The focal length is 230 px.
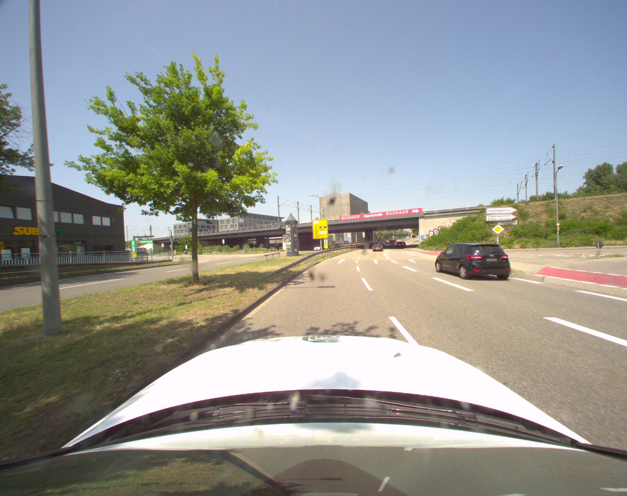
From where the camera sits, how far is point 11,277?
11361mm

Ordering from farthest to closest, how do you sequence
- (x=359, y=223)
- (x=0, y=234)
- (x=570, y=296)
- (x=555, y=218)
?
1. (x=359, y=223)
2. (x=555, y=218)
3. (x=0, y=234)
4. (x=570, y=296)

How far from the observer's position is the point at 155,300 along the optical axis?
6483 millimetres

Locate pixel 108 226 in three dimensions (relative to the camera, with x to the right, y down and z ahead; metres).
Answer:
(-25.12, -2.32, 28.10)

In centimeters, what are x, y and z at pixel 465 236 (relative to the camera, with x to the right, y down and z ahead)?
(2158, -153, 3433)

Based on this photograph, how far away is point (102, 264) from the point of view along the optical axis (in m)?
15.0

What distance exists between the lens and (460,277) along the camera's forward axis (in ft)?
34.5

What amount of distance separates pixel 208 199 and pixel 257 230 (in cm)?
6428

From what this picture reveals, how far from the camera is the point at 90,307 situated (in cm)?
571

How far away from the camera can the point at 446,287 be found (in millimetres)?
8235

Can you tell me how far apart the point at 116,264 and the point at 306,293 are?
15.7 meters

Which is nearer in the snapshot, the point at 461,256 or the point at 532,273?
the point at 461,256

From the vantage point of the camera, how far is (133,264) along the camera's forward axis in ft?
56.6

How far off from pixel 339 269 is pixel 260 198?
757 centimetres

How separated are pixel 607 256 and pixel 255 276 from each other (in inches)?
998

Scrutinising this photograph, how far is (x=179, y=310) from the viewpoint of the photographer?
5.21 metres

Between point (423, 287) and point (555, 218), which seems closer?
point (423, 287)

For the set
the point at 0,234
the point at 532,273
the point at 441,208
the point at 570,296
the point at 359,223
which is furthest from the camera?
the point at 359,223

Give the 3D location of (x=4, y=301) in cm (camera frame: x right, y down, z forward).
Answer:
(-932, 162, 697)

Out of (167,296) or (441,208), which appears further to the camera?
(441,208)

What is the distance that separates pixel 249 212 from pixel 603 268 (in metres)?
19.1

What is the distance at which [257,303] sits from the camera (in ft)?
20.3

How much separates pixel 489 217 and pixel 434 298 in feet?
31.8
